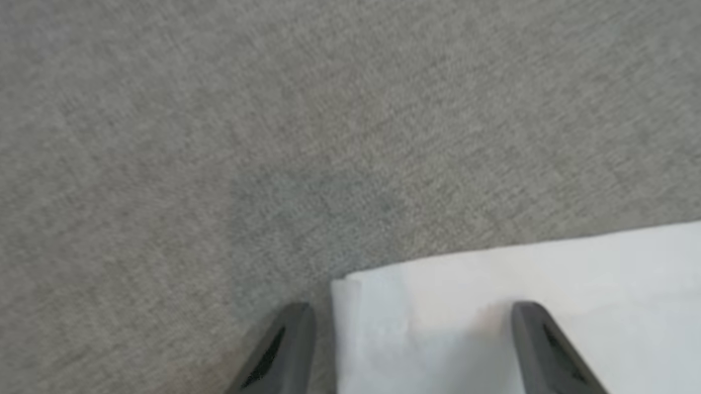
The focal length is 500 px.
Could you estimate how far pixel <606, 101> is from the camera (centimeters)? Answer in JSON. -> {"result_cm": 13}
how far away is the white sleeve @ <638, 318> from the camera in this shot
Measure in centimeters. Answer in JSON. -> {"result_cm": 12}
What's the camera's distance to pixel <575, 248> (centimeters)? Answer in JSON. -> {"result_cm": 12}
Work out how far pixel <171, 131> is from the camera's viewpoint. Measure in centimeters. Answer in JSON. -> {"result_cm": 11}
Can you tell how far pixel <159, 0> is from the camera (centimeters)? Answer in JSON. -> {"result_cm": 12}
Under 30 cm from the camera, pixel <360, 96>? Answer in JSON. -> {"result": true}
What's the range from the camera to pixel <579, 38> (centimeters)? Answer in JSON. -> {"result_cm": 14}
